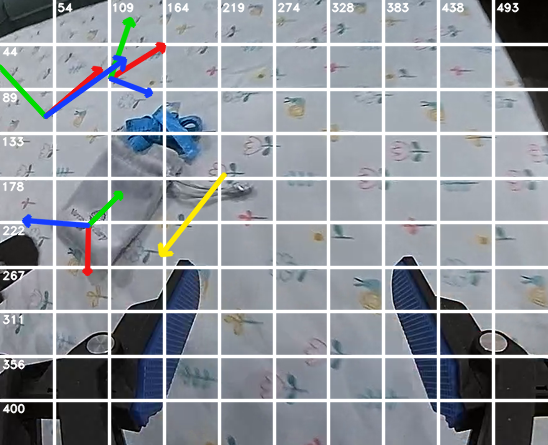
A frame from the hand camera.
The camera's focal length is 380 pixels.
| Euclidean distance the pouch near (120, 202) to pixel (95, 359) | 8 inches |
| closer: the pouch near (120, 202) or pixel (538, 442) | pixel (538, 442) |
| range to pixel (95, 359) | 3 inches |
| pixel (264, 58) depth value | 11 inches |
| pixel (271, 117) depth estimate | 10 inches |
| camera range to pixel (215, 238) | 9 inches |
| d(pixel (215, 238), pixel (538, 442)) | 9 inches |
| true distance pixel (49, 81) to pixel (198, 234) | 10 inches |
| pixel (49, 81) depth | 13 inches |
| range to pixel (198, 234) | 9 inches |
